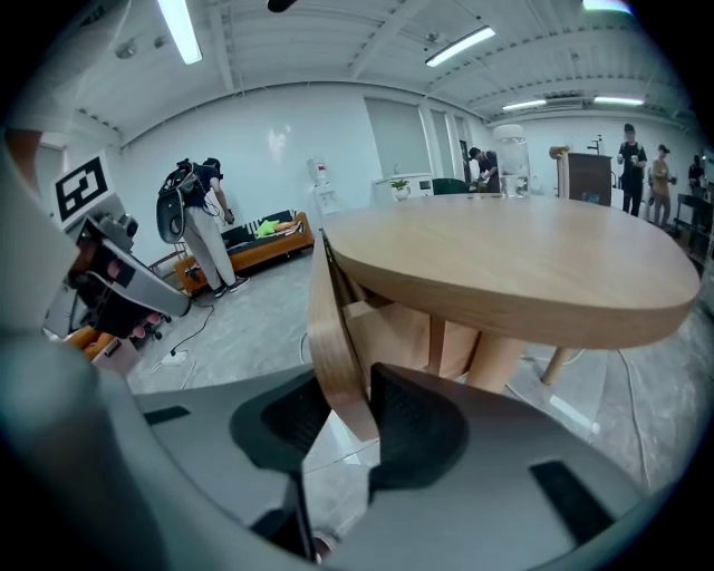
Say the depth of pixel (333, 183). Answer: Depth: 7.7ft.
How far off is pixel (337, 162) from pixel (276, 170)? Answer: Somewhere around 3.1ft.
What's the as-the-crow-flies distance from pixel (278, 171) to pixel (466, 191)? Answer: That's roughly 10.8ft.
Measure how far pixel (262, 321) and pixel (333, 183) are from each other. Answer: Looks like 7.5ft.
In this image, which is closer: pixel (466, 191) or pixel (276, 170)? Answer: Pixel (276, 170), it seems.
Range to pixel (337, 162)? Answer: Roughly 7.6ft.
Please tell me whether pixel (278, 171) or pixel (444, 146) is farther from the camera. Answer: Pixel (444, 146).
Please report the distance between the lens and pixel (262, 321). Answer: Somewhere near 3.0ft.
